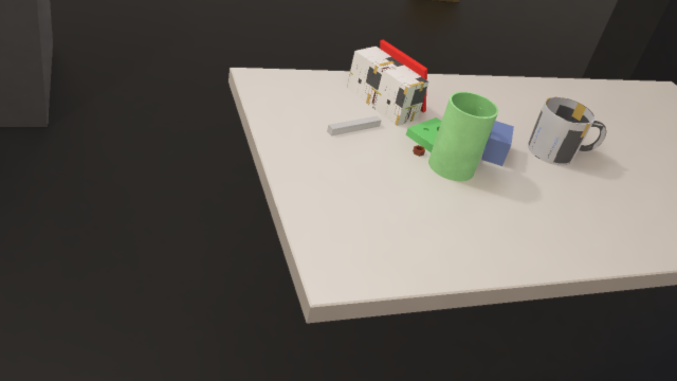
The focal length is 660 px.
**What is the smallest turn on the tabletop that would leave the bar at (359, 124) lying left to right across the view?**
33°

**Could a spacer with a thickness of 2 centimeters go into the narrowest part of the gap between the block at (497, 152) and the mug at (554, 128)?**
Yes

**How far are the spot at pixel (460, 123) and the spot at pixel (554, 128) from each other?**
20 centimeters

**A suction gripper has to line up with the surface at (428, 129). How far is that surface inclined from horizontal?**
1°

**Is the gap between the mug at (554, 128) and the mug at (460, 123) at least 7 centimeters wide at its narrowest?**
Yes

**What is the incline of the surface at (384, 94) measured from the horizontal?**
90°

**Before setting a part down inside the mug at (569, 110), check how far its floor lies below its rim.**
8 centimeters

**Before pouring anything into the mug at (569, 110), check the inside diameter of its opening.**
8 centimeters

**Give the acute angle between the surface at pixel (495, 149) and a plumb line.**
0°

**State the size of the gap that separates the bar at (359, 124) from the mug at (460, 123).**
10 centimeters

